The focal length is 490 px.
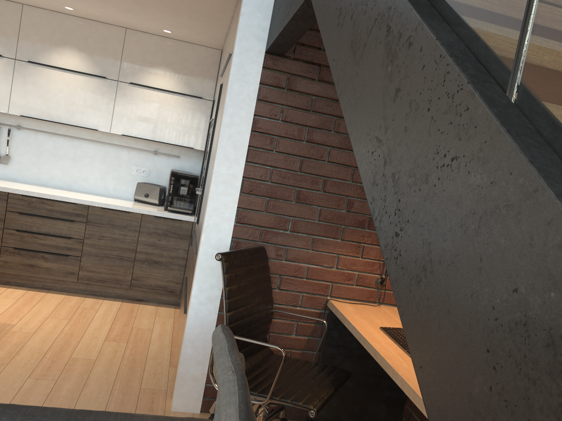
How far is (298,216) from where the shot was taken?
8.81 ft

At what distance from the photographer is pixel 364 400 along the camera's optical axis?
2864mm

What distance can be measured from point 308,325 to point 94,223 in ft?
7.77

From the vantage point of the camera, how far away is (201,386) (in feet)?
8.84

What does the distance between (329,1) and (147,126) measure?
345cm

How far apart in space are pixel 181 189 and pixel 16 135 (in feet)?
5.50

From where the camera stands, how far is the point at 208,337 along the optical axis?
267 cm

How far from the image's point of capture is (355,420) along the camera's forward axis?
9.42ft

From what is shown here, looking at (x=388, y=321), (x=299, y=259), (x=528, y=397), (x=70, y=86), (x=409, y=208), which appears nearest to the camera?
(x=528, y=397)

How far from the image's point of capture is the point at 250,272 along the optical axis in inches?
95.4

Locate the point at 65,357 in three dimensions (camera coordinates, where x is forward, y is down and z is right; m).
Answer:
(3.08, 0.93, -1.36)

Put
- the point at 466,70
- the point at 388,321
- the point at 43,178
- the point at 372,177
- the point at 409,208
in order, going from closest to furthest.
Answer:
the point at 466,70 < the point at 409,208 < the point at 372,177 < the point at 388,321 < the point at 43,178

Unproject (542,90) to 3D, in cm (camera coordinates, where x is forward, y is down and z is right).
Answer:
(49, -12, 27)

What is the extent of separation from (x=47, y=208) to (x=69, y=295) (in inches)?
30.8

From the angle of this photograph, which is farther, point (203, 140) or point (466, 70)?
point (203, 140)

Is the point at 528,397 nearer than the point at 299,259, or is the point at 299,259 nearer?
the point at 528,397

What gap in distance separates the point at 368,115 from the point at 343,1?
0.44 m

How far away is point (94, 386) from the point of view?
9.15 feet

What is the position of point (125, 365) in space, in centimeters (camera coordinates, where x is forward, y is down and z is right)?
(312, 100, -99)

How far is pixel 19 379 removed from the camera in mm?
2720

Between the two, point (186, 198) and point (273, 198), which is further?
point (186, 198)

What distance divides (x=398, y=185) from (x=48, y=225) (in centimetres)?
409

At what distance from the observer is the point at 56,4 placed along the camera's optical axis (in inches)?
156
